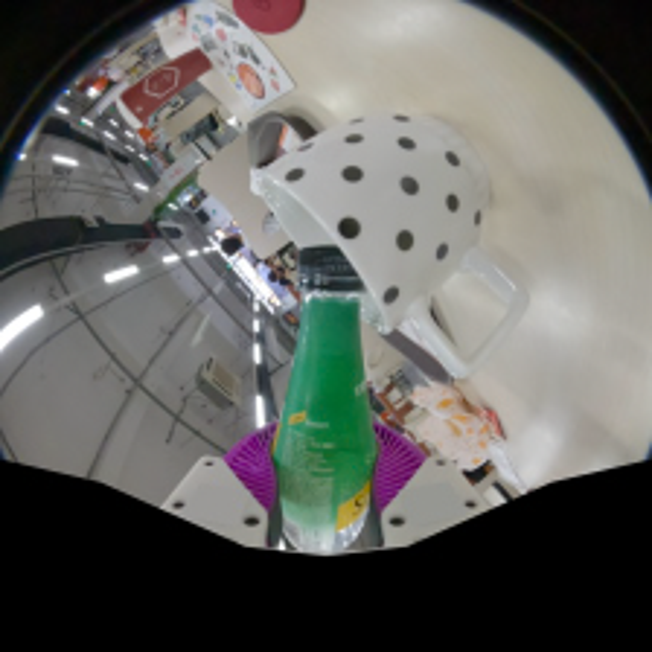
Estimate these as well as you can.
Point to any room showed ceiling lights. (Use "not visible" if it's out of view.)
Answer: column 117, row 275
